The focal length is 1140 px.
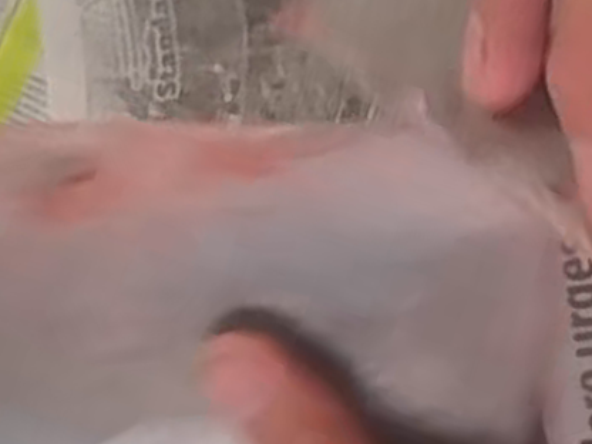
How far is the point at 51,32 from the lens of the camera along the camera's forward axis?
0.462 meters

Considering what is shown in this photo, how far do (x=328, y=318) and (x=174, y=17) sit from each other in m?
0.227

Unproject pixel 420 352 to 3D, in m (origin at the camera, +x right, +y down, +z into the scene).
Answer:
(0.027, 0.028, 0.247)

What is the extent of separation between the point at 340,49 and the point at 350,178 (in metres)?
0.031

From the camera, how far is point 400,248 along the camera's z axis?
24.9cm

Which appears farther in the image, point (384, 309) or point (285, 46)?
point (285, 46)

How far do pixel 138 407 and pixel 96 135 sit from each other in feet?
0.194

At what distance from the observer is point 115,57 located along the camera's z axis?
451 mm

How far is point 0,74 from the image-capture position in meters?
0.470

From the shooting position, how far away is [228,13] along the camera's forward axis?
43.6 cm

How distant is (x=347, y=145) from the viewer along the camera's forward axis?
0.252 metres

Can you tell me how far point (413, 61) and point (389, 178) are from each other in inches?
1.22

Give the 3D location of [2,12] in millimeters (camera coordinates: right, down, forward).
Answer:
(-118, -85, 469)

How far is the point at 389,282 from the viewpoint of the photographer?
0.249 metres

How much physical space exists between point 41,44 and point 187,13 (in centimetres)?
6.4

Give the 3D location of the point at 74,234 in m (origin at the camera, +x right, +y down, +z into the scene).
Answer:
(-0.047, 0.002, 0.251)

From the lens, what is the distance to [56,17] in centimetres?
46.1

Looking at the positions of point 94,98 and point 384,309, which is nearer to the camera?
point 384,309

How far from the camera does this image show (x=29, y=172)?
0.827ft
